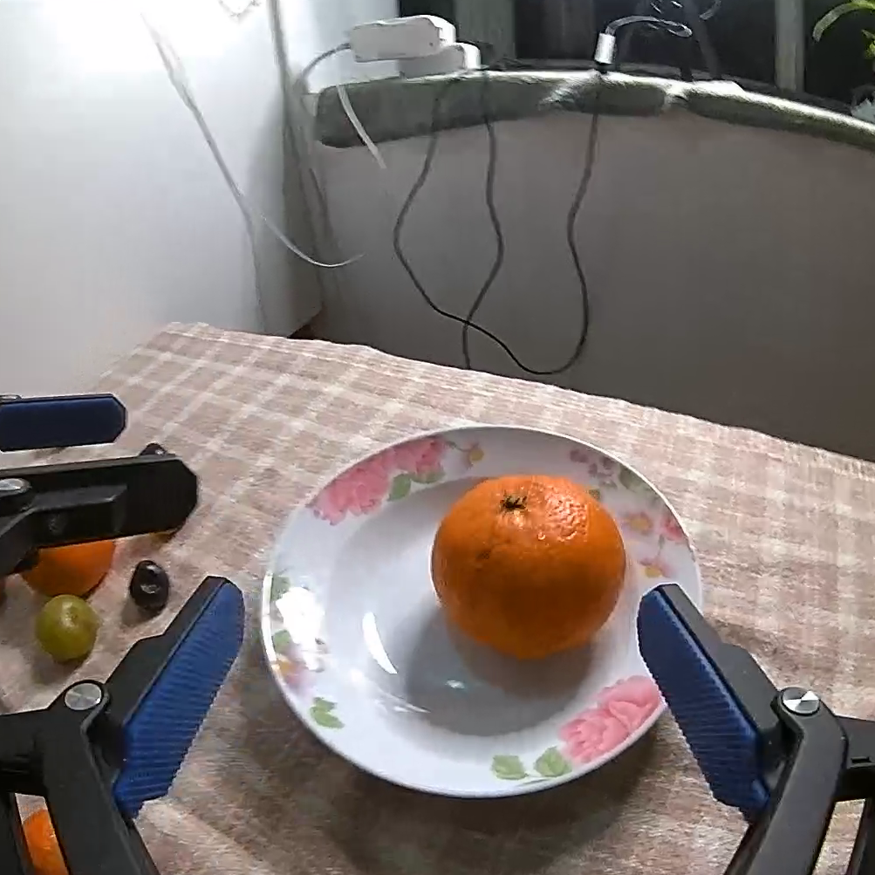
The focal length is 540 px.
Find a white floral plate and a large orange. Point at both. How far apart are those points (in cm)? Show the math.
White floral plate: pixel (365, 613), depth ≈ 22.3 cm
Large orange: pixel (528, 563), depth ≈ 17.5 cm
Difference in the image plane ≈ 7.0 cm
Depth difference = 22.3 − 17.5 = 4.8 cm
Distance = √(difference in the image plane² + depth difference²) = √(7.0² + 4.8²) = 8.5 cm
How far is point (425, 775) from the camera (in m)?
0.147
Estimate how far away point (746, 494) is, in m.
0.262
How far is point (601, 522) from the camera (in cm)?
18.4
